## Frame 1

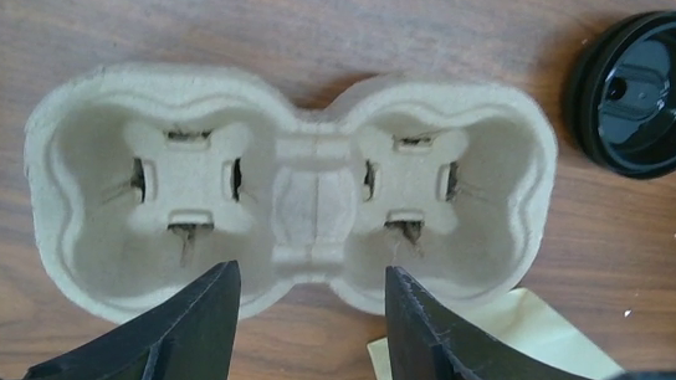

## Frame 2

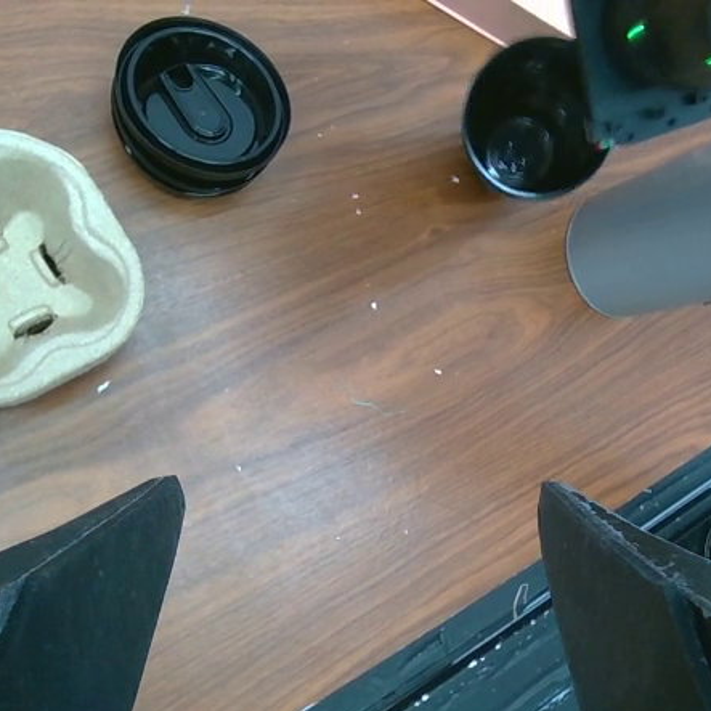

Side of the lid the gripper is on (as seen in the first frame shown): left
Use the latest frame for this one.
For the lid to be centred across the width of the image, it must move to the right.
